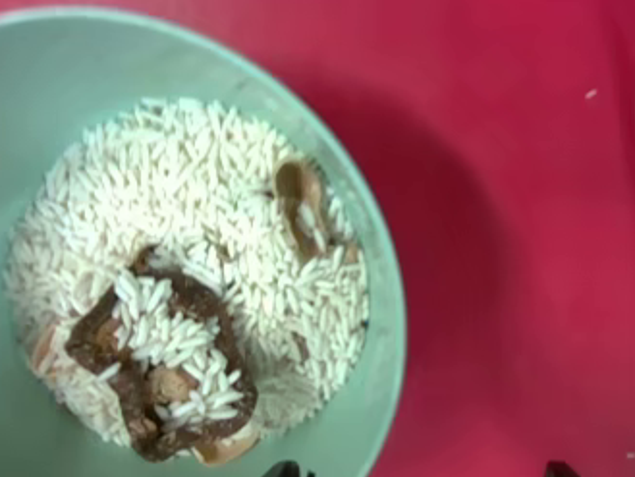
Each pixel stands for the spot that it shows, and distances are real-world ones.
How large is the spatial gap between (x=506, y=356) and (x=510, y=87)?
70 mm

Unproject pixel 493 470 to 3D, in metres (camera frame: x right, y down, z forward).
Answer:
(0.049, 0.065, 0.167)

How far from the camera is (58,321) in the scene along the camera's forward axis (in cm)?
16.6

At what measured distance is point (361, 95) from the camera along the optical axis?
0.159m

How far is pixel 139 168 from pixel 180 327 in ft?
0.132

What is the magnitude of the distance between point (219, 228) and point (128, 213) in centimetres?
2.2

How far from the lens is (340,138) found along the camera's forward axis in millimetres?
162

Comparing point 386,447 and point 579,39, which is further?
point 386,447

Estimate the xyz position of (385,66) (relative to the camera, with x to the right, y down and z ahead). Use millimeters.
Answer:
(17, -43, 157)

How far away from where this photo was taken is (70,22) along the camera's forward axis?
4.77 inches

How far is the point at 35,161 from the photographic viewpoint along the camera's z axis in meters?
0.162

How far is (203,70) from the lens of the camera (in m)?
0.136

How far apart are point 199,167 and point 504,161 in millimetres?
74

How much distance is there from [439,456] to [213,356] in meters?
0.070

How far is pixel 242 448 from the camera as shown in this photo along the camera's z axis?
161 mm

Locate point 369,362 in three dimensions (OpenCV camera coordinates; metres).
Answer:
(0.013, 0.029, 0.147)

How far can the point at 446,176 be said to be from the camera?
6.21 inches

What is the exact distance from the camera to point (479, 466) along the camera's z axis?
167 millimetres
